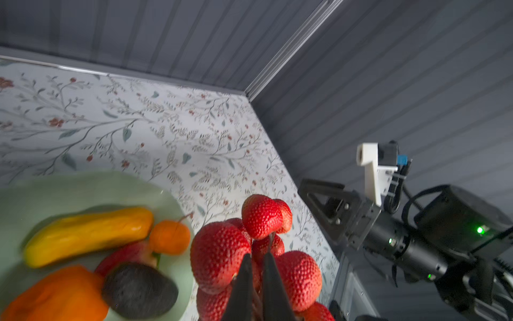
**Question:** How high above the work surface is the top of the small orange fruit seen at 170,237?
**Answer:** Approx. 8.3 centimetres

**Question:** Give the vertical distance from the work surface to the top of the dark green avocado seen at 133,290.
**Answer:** Approx. 9.5 centimetres

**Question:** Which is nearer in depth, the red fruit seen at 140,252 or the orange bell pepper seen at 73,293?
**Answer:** The orange bell pepper

